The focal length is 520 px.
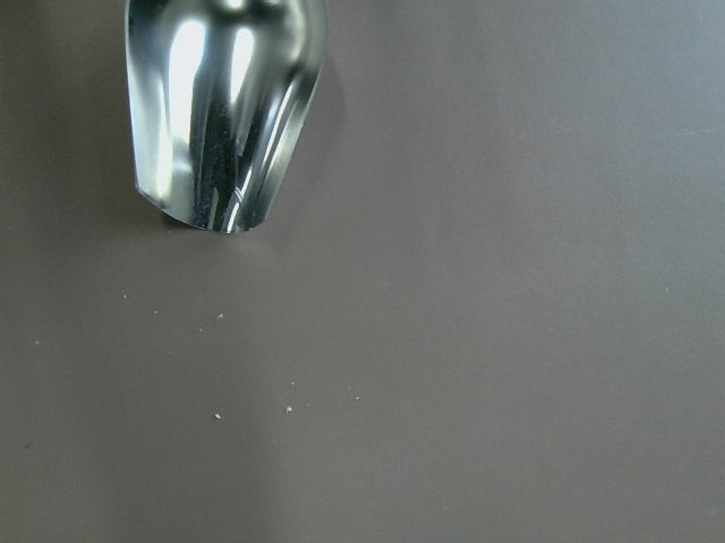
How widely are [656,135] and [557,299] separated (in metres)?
0.106

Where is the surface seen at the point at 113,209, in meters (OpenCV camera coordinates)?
(-0.136, -0.033, 0.286)

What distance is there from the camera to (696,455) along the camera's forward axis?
29.1cm

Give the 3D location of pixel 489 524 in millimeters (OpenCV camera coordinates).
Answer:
(70, 141, 290)

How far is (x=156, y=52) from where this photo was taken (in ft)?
0.833

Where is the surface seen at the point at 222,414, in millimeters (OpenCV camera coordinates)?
(-78, 80, 288)

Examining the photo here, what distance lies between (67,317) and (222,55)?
0.536ft

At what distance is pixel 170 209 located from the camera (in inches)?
10.63

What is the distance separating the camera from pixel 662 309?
290 mm

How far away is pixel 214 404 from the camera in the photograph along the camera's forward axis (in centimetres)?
28.8

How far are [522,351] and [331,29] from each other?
20.5 centimetres

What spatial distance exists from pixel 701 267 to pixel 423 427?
17.8 cm

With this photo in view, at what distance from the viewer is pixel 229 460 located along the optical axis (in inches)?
11.35

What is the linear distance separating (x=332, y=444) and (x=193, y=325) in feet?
0.330

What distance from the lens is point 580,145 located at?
0.289 metres

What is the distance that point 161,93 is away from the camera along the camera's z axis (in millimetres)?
257

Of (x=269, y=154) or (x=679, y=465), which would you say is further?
(x=679, y=465)

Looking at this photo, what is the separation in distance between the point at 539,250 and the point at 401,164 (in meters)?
0.090

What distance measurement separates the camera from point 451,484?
29.0 centimetres
